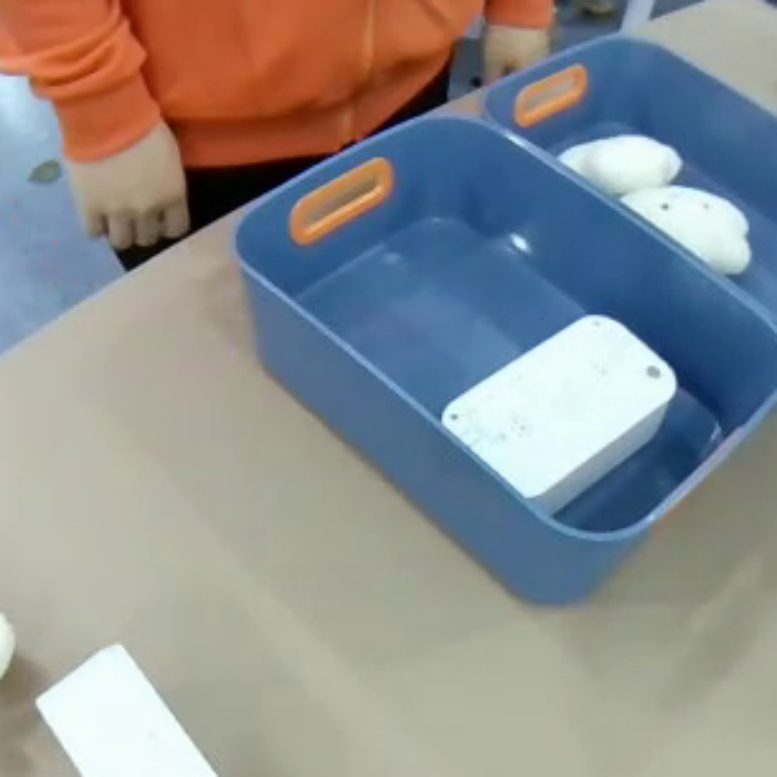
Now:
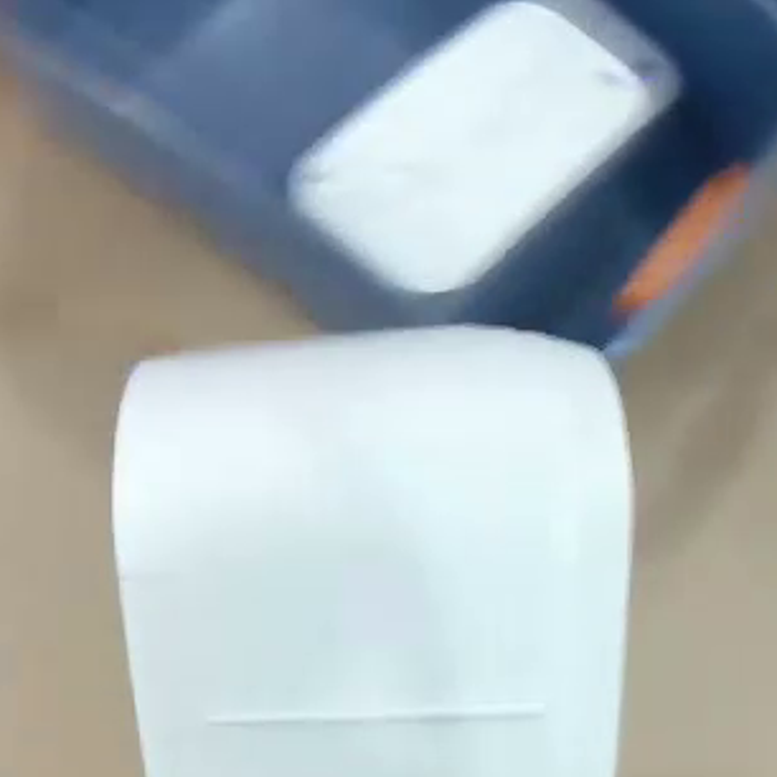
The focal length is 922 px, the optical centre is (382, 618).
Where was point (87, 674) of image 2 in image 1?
[236, 735]
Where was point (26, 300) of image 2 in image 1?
[238, 475]
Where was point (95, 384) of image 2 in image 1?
[279, 539]
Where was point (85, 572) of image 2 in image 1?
[249, 664]
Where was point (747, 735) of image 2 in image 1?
out of view
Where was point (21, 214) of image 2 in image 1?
[243, 417]
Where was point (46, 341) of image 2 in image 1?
[249, 505]
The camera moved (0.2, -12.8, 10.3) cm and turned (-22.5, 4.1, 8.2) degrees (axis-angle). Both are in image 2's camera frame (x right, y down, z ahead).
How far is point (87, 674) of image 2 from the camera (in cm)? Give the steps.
Match in image 1: (236, 735)
Lens distortion: too large to triangulate
Depth by eye: about 33.7 cm
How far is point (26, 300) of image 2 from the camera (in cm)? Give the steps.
Match in image 1: (238, 475)
Lens distortion: too large to triangulate
Depth by eye: about 33.5 cm
